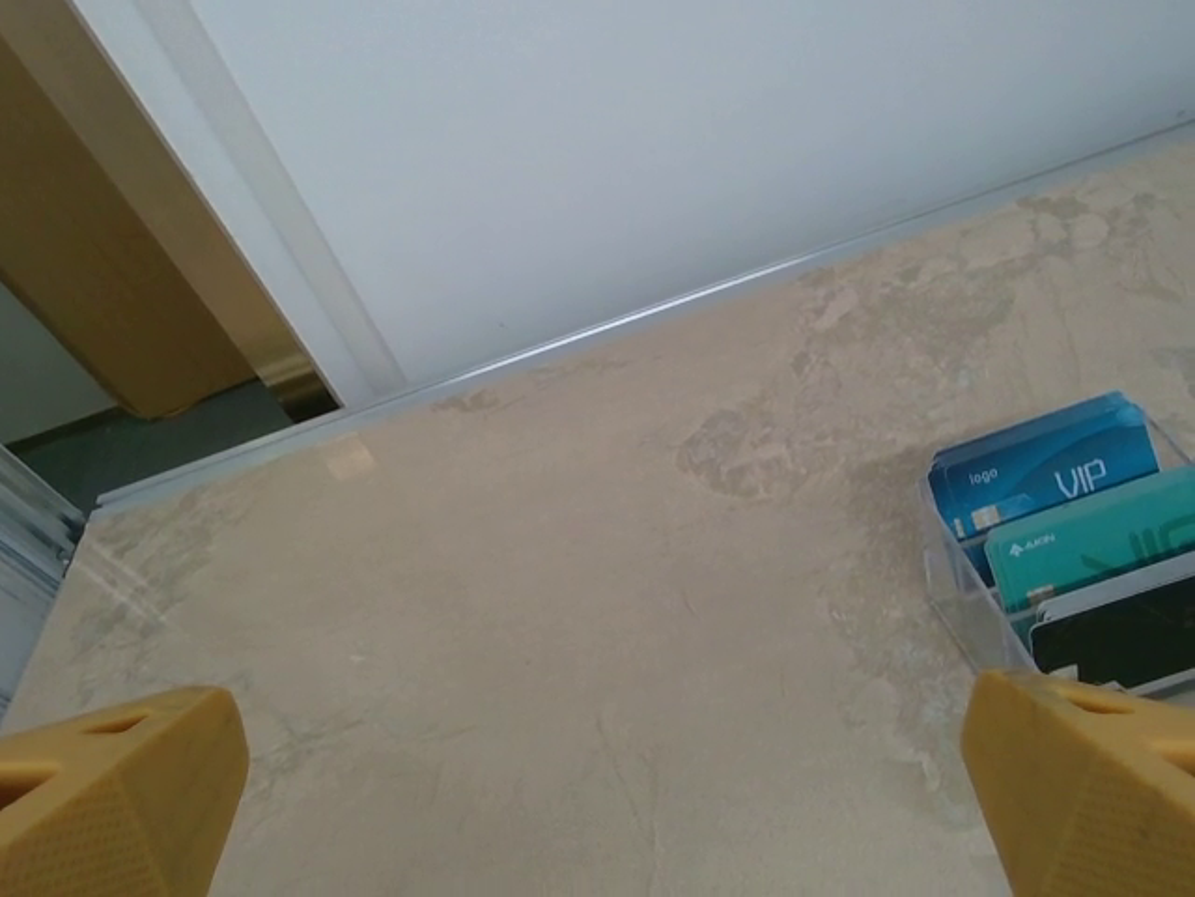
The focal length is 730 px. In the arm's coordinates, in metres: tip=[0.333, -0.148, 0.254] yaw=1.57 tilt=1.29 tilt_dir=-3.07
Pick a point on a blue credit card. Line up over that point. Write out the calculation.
Blue credit card: at (1089, 447)
Going straight down, the gripper lands: below the picture
Gap right in the picture: about 0.174 m
Gap up in the picture: about 0.179 m
Picture right, in the arm's axes = (cos(yaw), sin(yaw)) = (cos(1.57), sin(1.57)) = (0.001, 1.000)
Picture up, in the arm's axes = (-sin(yaw), cos(yaw)) = (-1.000, 0.001)
Move = gap right * picture right + gap up * picture up = 0.174 * (0.001, 1.000) + 0.179 * (-1.000, 0.001) = (-0.179, 0.174) m
Target = tip + move = (0.333, -0.148) + (-0.179, 0.174) = (0.154, 0.026) m
Length of the move = sqrt((-0.179)^2 + 0.174^2) = 0.250 m
Lined up before moving (within 0.02 m)? 0.250 >= 0.02, so no
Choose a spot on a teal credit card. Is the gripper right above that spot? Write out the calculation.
Teal credit card: at (1089, 541)
Going straight down, the gripper lands: below the picture
Gap right in the picture: about 0.159 m
Gap up in the picture: about 0.142 m
Picture right, in the arm's axes = (cos(yaw), sin(yaw)) = (cos(1.57), sin(1.57)) = (0.001, 1.000)
Picture up, in the arm's axes = (-sin(yaw), cos(yaw)) = (-1.000, 0.001)
Move = gap right * picture right + gap up * picture up = 0.159 * (0.001, 1.000) + 0.142 * (-1.000, 0.001) = (-0.142, 0.159) m
Target = tip + move = (0.333, -0.148) + (-0.142, 0.159) = (0.191, 0.011) m
Length of the move = sqrt((-0.142)^2 + 0.159^2) = 0.213 m
Lined up (within 0.02 m)? 0.213 >= 0.02, so no
